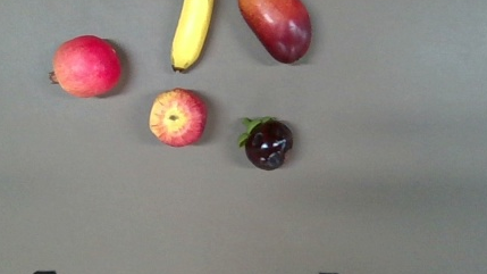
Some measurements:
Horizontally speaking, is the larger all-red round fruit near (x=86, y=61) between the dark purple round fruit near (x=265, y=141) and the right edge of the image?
no

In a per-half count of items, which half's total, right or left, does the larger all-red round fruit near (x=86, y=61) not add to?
right

